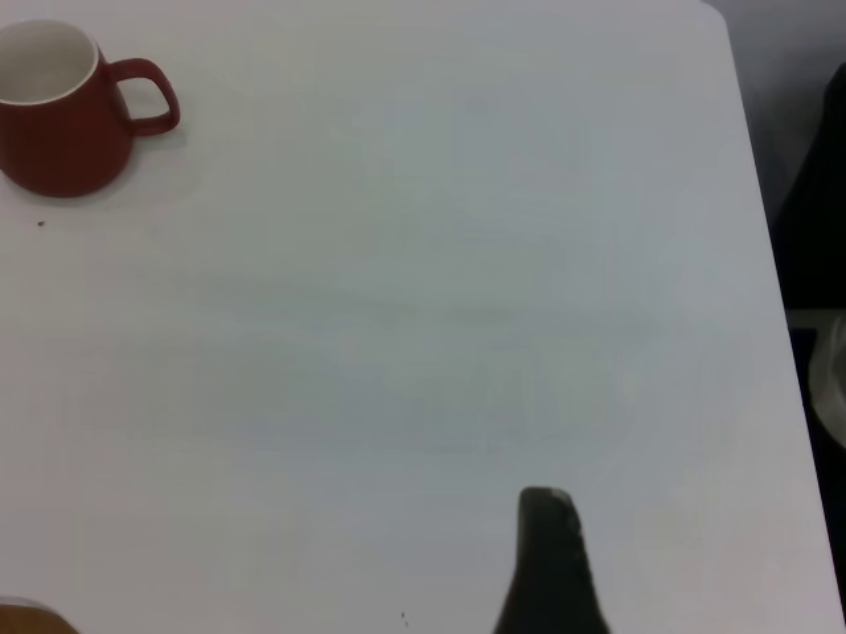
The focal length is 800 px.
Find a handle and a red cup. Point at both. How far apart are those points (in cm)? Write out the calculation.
Handle: at (127, 69), depth ≈ 53.4 cm
Red cup: at (69, 131), depth ≈ 50.4 cm
Difference in the image plane ≈ 5.4 cm
Depth difference = 53.4 - 50.4 = 3.0 cm
Distance = √(difference in the image plane² + depth difference²) = √(5.4² + 3.0²) = 6.2 cm
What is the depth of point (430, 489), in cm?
47.2
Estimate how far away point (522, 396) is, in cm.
50.6
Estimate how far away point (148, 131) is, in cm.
57.9
